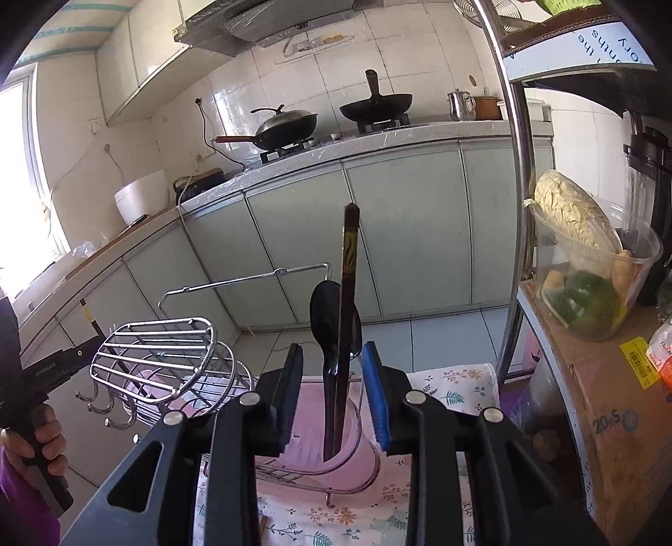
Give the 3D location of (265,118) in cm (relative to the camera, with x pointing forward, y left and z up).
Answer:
(119.7, 38.5, 94.0)

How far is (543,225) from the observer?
27.8 cm

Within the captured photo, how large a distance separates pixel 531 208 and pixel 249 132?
1.467m

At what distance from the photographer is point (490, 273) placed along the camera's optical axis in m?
0.888

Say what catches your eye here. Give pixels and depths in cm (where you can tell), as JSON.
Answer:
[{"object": "black spoon", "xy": [325, 311], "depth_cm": 13.5}, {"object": "box", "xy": [608, 420]}, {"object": "metal shelf post", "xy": [525, 224], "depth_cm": 34.0}, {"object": "pink cup", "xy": [308, 434], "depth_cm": 14.1}]

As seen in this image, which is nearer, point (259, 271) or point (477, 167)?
point (477, 167)

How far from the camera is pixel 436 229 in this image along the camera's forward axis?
84.1cm

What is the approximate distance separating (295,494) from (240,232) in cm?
96.6

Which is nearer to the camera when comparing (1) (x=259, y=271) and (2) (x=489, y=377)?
(2) (x=489, y=377)

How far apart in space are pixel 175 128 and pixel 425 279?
1.797m

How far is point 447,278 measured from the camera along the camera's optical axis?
94.4cm

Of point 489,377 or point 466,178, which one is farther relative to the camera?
point 466,178

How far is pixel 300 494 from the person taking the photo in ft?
0.679

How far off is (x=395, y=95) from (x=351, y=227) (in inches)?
38.30

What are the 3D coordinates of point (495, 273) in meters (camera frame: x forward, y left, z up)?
(0.883, -0.637, 0.050)

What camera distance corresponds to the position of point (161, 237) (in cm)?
90.4

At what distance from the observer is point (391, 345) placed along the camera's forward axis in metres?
1.035

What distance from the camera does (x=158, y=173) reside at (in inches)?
39.62
